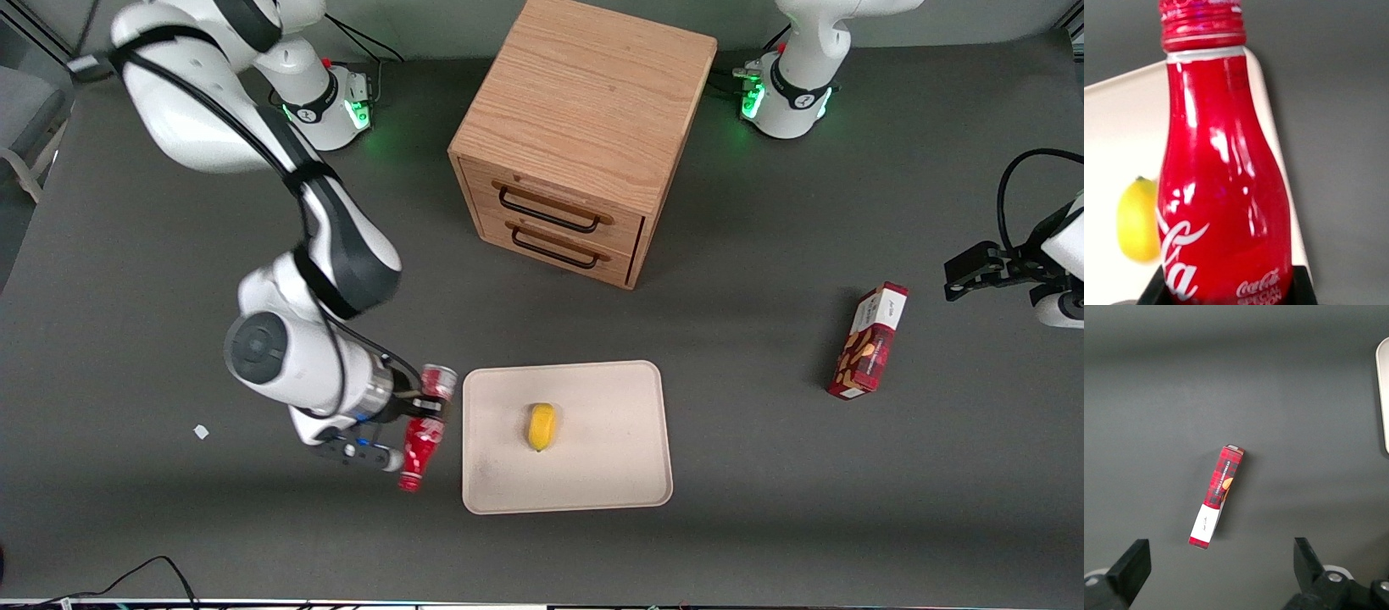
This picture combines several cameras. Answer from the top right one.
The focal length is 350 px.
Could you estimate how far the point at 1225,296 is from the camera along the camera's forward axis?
0.118 meters

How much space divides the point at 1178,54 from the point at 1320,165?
0.235 metres

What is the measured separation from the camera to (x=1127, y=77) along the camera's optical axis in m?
0.369

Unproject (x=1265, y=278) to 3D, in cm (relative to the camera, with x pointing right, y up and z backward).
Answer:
(1.0, -4.4, -12.0)

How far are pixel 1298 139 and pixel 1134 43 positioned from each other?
196 mm

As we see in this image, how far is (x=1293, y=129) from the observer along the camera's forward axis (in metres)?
0.326

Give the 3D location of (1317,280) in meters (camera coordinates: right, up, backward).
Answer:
(0.078, -0.124, -0.329)

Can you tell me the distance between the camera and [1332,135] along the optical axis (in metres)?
0.316

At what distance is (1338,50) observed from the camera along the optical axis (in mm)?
309

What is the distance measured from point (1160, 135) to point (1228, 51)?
0.264 metres

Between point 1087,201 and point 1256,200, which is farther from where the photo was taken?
point 1087,201

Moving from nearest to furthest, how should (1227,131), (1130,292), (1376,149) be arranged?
1. (1227,131)
2. (1376,149)
3. (1130,292)

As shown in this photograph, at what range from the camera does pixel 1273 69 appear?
0.327 m

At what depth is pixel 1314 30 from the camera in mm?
313

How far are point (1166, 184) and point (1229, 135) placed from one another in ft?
0.092

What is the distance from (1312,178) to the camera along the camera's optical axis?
324 mm

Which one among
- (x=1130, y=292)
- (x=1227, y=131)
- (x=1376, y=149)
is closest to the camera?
(x=1227, y=131)

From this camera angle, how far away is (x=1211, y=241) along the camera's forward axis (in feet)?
0.375

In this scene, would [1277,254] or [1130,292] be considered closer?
[1277,254]

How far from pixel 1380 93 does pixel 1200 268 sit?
0.811 feet

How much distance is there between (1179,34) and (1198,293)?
3.37 inches

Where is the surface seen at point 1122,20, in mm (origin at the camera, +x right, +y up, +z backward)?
(-117, 137, -369)

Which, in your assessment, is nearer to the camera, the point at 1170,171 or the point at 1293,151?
the point at 1170,171
